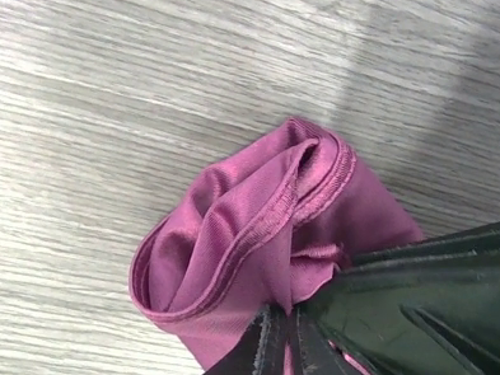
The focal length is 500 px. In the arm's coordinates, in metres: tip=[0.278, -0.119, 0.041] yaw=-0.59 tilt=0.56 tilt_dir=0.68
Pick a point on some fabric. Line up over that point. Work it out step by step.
Fabric: at (267, 223)
Going straight down, the gripper lands at: (270, 284)
Error right in the picture ≈ -0.003 m
Error up in the picture ≈ 0.030 m
Picture right, in the arm's axes = (cos(yaw), sin(yaw)) = (cos(-0.59), sin(-0.59)) = (0.831, -0.556)
Picture up, in the arm's axes = (-sin(yaw), cos(yaw)) = (0.556, 0.831)
Move = error right * picture right + error up * picture up = -0.003 * (0.831, -0.556) + 0.030 * (0.556, 0.831) = (0.014, 0.027) m
Target = tip + move = (0.278, -0.119) + (0.014, 0.027) = (0.292, -0.092) m
Length of the move = sqrt(0.014^2 + 0.027^2) = 0.030 m
Already lined up (within 0.02 m)? 0.030 >= 0.02, so no
